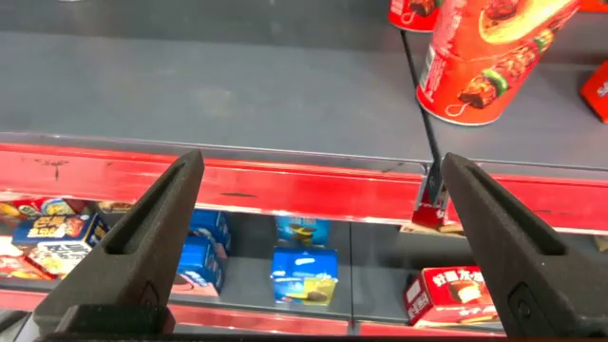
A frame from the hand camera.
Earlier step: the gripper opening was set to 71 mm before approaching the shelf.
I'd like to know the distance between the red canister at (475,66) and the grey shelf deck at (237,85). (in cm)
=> 17 cm
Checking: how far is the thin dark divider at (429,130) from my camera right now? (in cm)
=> 22 cm
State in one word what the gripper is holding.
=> nothing
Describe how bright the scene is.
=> well lit
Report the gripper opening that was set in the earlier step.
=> The gripper opening was set to 71 mm.
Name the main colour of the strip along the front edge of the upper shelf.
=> red
